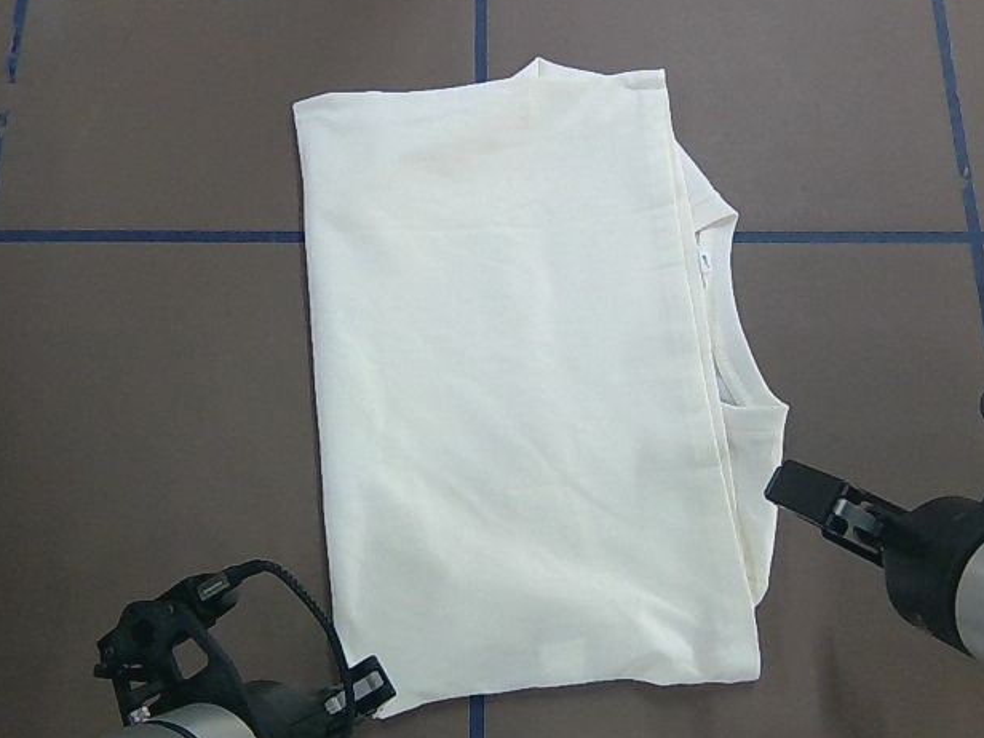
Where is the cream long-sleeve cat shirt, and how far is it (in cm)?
(550, 459), 82.3 cm
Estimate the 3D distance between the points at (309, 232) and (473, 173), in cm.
14.1
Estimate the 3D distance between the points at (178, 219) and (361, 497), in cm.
28.2
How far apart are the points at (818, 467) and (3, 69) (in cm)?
74.3
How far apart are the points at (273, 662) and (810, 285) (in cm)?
49.9
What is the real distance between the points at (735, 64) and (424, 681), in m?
0.578
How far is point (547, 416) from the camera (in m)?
0.839
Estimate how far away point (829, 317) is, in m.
0.878
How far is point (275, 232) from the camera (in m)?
0.899
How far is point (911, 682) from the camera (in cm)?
78.2
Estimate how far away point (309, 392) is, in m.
0.842
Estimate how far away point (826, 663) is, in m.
0.785
